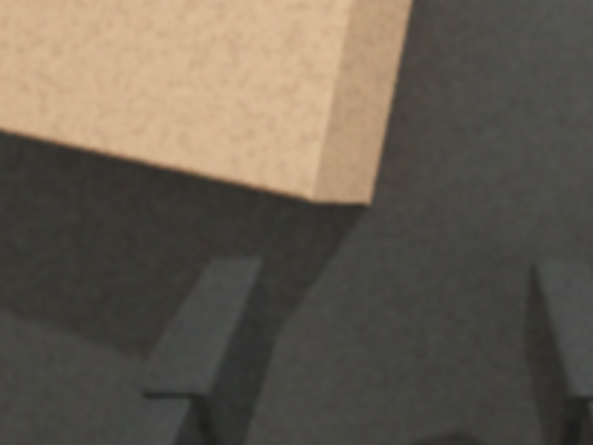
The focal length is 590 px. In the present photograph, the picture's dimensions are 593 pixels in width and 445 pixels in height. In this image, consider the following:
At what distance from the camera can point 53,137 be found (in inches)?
5.56

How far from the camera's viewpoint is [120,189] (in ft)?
0.58

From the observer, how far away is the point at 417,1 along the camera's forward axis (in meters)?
0.14

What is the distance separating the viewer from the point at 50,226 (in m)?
0.19
